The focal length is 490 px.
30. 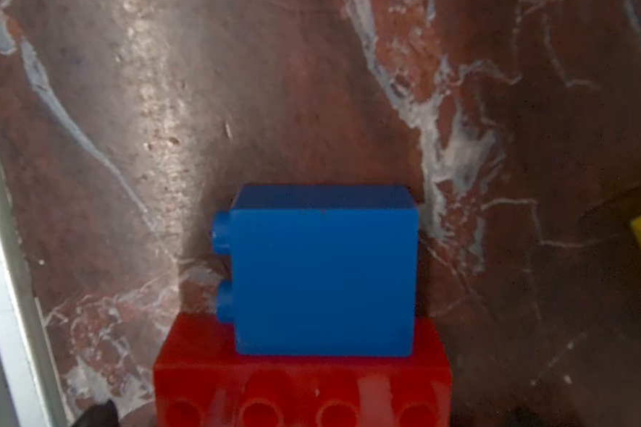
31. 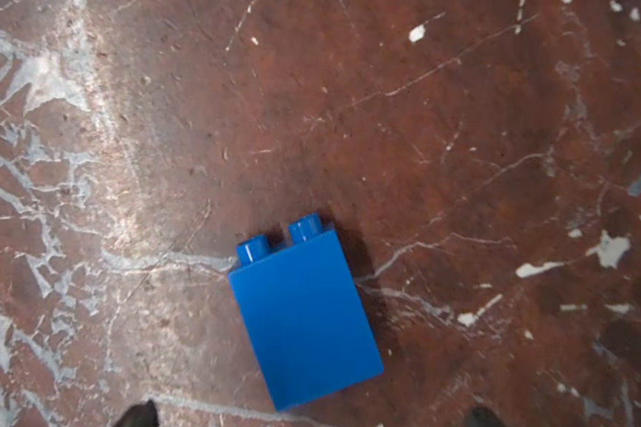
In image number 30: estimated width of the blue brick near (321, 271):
39 millimetres
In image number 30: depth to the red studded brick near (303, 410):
105 millimetres
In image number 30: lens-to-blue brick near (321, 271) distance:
102 millimetres
